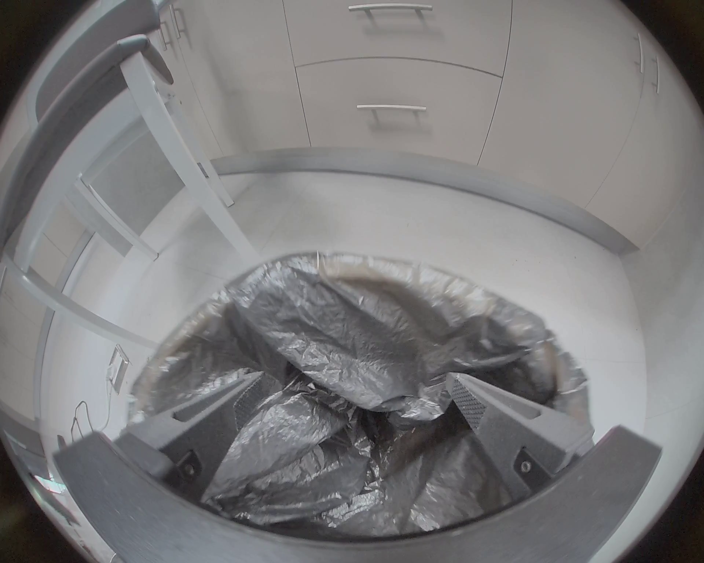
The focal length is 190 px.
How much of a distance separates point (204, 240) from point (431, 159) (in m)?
0.702

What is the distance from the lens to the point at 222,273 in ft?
1.334

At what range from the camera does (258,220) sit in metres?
0.490

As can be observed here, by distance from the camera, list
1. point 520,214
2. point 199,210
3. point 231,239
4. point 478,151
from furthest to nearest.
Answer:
point 199,210
point 520,214
point 478,151
point 231,239

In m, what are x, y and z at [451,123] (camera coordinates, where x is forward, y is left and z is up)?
(0.319, -0.227, 0.359)

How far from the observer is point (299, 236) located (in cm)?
43.8

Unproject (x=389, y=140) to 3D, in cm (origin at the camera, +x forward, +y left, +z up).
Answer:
(40.6, -9.6, 36.0)

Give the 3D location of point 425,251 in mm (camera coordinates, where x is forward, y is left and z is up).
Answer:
(389, -158, 65)

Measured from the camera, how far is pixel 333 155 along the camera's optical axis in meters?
0.533

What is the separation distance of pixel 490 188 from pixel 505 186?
4.6 cm

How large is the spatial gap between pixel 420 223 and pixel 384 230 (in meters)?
0.091

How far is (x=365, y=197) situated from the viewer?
499mm

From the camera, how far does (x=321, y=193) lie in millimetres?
526

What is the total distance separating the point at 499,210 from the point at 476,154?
0.636 ft

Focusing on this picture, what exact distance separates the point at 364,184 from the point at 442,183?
9.56 inches

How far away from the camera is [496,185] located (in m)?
0.436

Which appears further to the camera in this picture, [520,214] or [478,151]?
[520,214]

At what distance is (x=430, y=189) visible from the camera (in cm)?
50.8

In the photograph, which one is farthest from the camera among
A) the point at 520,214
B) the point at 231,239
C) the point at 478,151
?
the point at 520,214

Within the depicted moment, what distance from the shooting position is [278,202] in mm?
520

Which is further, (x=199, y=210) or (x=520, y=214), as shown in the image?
(x=199, y=210)

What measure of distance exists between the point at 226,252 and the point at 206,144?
499 mm

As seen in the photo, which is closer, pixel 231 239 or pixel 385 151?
pixel 231 239
